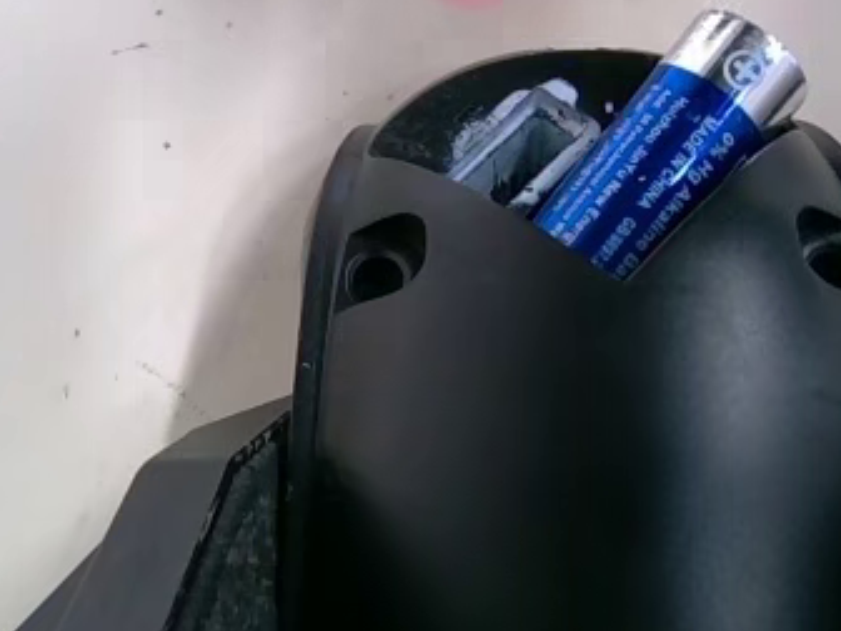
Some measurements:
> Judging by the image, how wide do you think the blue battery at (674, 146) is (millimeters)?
It's about 11 mm across.
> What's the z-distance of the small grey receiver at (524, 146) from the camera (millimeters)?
98 mm from the camera.
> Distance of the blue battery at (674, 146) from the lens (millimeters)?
Depth: 90 mm.
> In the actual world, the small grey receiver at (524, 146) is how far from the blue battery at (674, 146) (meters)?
roughly 0.016 m
